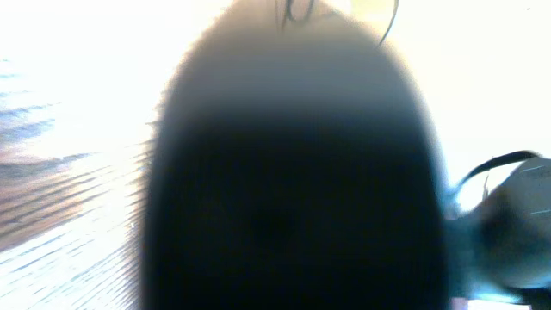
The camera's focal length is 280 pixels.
- What depth would a depth sensor at the camera report for pixel <164, 71>? Give it in centimetres. Roughly is fine. Reply in plain English.
- The depth of pixel <164, 71> is 18cm.
- closer to camera: pixel <76, 63> or pixel <126, 220>? Reply in plain English.
- Pixel <76, 63> and pixel <126, 220> differ in depth, and the closer of them is pixel <76, 63>.
- Need depth of pixel <59, 244> from the camera. Give it in centimetres. Roughly is fine. Reply in plain English.
- The range from the camera to pixel <59, 244> is 13cm.
- How far off is pixel <126, 220> from pixel <76, 63>? Give it in centimetres. Roughly is fine. Reply in plain English.
- The distance from pixel <76, 63> to pixel <126, 220> is 9cm.
